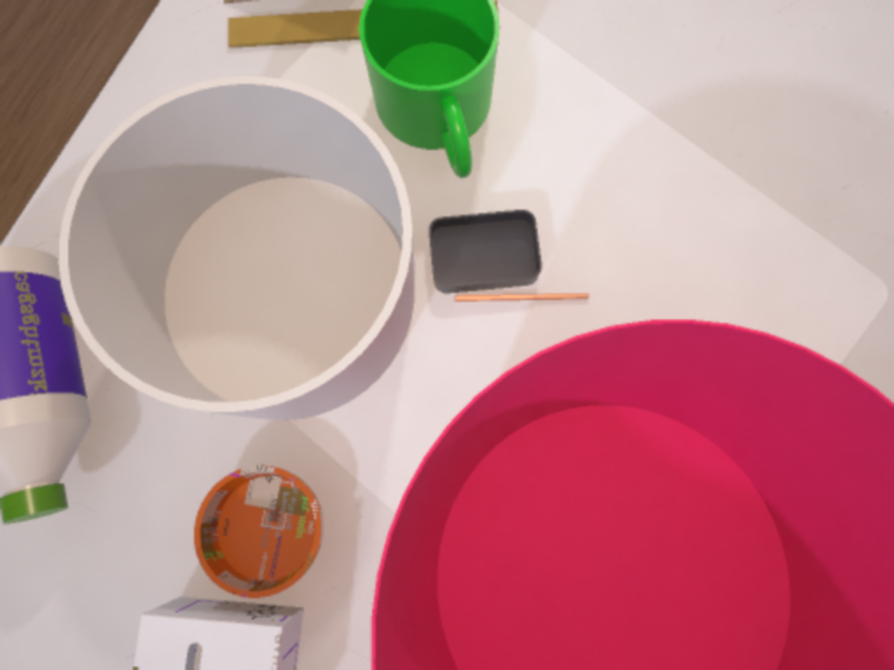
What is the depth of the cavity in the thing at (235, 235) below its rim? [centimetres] 9.6
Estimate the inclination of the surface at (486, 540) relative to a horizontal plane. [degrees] 0
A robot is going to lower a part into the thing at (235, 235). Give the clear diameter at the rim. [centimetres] 15.5
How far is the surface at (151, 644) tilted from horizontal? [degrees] 0
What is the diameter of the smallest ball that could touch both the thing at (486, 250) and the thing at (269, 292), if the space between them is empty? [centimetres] 1.1
